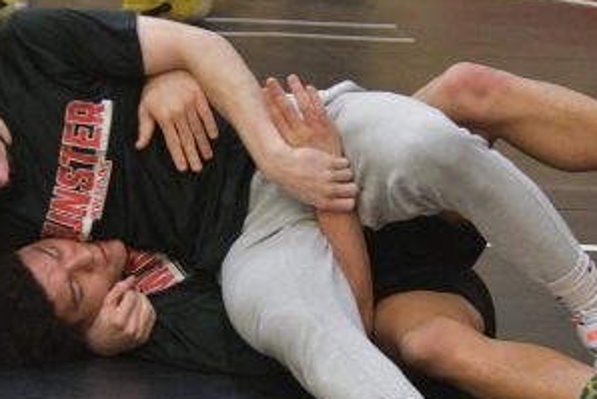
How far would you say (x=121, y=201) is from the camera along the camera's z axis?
6709 mm

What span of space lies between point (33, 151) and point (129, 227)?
0.22 meters

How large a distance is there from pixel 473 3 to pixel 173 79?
21.6ft

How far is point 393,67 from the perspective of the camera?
11273 mm

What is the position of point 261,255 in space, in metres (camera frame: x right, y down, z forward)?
(-0.06, 0.10, 6.39)

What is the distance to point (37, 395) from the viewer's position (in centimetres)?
643

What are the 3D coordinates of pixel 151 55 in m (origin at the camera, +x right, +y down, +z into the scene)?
(-0.26, -0.26, 6.76)

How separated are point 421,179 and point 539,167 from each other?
3.18m

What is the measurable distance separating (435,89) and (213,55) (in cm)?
43

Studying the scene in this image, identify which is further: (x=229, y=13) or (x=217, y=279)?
(x=229, y=13)

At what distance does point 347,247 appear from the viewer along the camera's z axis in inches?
253

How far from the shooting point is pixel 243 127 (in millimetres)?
6579

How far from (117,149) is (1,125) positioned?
240 mm

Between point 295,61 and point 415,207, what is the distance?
4.81 metres

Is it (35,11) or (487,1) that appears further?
(487,1)

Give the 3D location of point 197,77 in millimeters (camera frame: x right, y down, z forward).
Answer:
(-181, -219, 6719)

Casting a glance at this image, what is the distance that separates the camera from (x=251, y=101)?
21.7ft

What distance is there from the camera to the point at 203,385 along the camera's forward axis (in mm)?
6601

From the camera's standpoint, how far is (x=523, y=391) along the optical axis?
6.25 meters

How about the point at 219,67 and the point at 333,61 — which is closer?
the point at 219,67

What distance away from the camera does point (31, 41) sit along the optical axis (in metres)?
6.74

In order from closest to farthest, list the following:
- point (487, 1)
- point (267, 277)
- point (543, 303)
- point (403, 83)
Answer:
point (267, 277) → point (543, 303) → point (403, 83) → point (487, 1)

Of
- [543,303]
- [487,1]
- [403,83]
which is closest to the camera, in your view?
[543,303]
